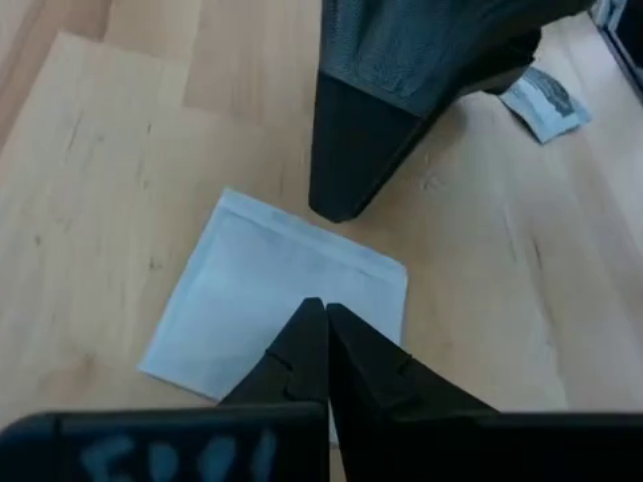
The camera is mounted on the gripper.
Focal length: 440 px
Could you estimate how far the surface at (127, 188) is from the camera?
~12.0 centimetres

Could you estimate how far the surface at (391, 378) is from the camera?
~6.9 centimetres

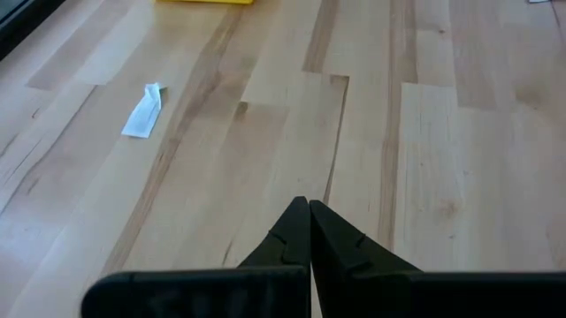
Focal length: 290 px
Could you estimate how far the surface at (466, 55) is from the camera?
~25.2 centimetres

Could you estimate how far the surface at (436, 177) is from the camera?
~19.4 centimetres

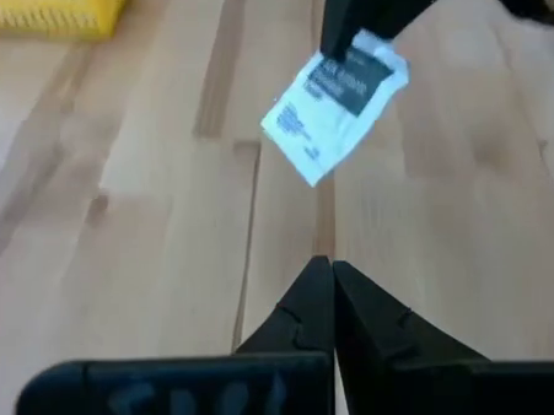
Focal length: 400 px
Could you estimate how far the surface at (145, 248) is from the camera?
~20.3 centimetres

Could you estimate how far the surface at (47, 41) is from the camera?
~29.5 centimetres

